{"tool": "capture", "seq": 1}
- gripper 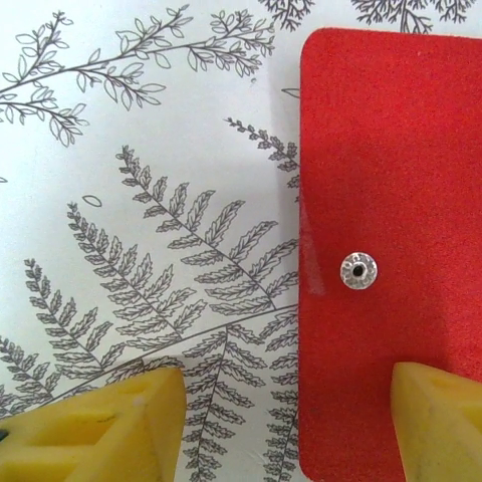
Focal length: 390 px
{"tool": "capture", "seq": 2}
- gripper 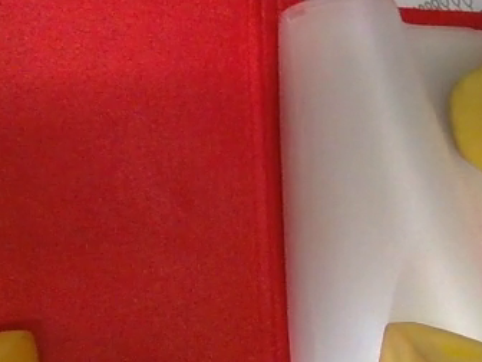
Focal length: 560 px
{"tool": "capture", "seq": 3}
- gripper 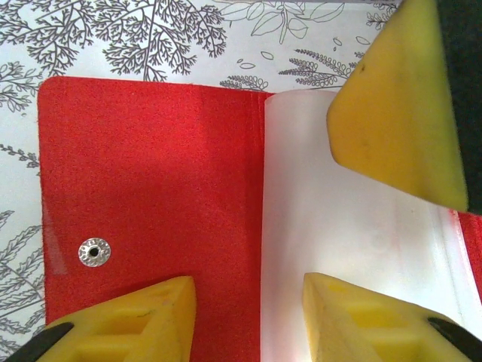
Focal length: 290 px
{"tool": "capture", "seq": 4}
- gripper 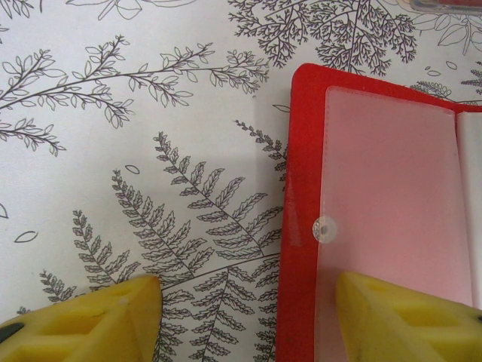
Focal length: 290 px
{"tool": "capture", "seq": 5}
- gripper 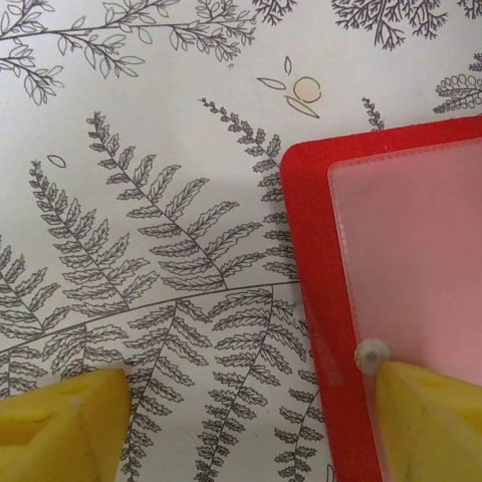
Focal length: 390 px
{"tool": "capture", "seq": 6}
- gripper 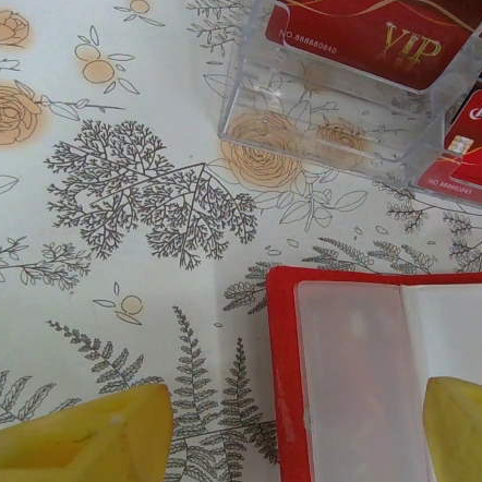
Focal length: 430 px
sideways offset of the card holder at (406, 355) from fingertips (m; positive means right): +0.05
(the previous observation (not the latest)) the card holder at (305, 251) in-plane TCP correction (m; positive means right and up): +0.01, +0.03
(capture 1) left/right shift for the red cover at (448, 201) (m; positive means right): +0.04
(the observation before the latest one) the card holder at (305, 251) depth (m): 0.10
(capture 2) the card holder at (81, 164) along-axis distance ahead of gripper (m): 0.02
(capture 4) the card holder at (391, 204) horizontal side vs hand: right
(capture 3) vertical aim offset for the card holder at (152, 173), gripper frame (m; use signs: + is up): +0.03
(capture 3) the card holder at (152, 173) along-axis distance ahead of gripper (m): 0.02
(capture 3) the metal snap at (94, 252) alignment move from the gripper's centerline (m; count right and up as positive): -0.05, +0.01
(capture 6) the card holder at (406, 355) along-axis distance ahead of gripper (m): 0.08
